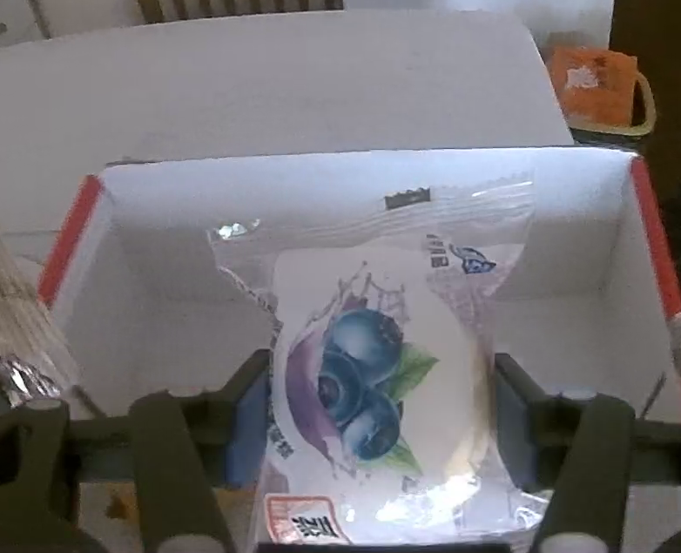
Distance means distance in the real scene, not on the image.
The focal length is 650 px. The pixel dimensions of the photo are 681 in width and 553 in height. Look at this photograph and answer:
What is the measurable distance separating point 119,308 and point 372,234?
0.781ft

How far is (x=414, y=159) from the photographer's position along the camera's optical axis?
0.965 feet

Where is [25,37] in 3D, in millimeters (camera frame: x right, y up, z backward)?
(-724, 520, -1267)

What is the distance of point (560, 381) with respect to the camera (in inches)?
12.71

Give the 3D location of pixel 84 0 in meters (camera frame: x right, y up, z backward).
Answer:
(-0.589, 0.605, -1.282)

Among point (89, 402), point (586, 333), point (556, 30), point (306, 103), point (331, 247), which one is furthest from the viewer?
point (556, 30)

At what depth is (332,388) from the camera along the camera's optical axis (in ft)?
0.41

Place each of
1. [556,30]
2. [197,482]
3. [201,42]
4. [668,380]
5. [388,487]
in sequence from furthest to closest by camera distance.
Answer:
[556,30]
[201,42]
[668,380]
[388,487]
[197,482]

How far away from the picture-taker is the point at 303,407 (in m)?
0.13

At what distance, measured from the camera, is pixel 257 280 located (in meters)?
0.15

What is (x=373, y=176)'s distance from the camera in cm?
30.4

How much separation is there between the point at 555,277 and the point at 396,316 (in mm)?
238

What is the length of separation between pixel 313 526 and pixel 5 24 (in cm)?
140.9

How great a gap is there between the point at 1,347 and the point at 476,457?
11.7 centimetres

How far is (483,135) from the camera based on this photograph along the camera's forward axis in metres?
0.46

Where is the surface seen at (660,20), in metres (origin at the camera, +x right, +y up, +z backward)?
(1.096, 0.866, -1.897)

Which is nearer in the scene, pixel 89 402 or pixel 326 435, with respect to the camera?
pixel 326 435

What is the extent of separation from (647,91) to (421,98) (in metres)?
0.88

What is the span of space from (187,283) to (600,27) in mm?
1207

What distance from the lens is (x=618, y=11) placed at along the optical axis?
1.94 m

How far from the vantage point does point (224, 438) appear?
0.10 meters

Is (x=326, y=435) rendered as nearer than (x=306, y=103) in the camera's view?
Yes

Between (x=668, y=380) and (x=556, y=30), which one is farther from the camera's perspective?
(x=556, y=30)
